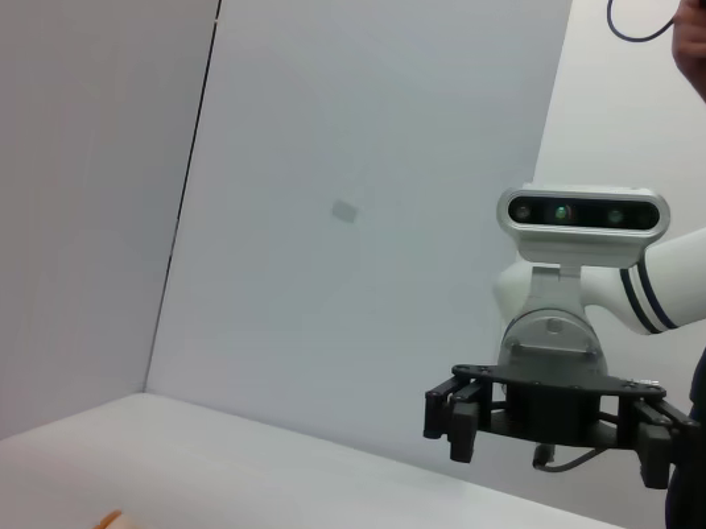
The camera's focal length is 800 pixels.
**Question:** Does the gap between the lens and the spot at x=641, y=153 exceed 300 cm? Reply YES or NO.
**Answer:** NO

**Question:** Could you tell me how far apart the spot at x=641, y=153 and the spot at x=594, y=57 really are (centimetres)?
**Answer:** It's about 18.9 cm.

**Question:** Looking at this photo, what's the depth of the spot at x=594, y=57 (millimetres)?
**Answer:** It's 1422 mm away.

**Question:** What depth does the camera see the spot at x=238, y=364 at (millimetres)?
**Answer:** 960 mm or so.

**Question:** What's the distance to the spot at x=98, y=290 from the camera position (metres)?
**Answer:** It's about 0.826 m away.

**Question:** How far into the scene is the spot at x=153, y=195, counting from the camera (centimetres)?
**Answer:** I'd say 89.8 cm.

